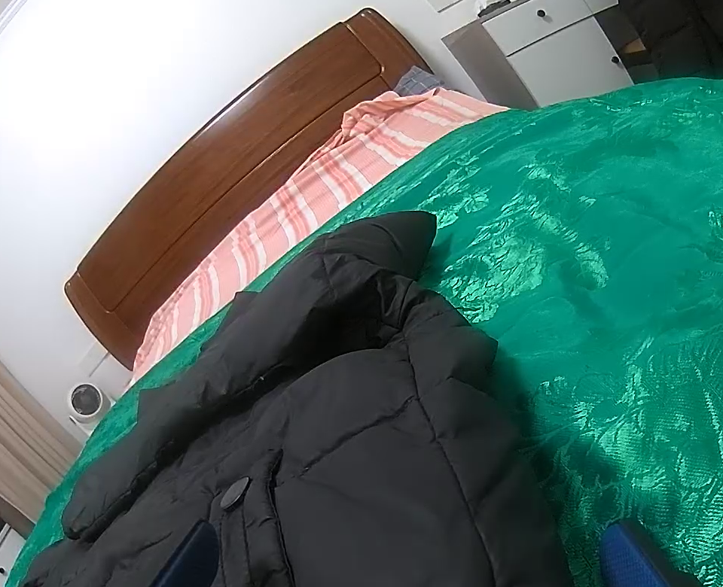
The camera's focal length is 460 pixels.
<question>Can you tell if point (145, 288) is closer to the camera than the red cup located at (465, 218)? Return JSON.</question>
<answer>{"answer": null}</answer>
<question>If I drew a straight line from point (404, 105) to point (324, 384), how long would it be in centimetres? Return JSON.</question>
<answer>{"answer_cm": 143.7}</answer>
<question>How much extra distance from the camera does point (169, 326) have compared with point (401, 286) in centimetres? Return JSON.</question>
<answer>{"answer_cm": 122.3}</answer>
<question>Point to the jacket. Return JSON.</question>
<answer>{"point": [340, 512]}</answer>
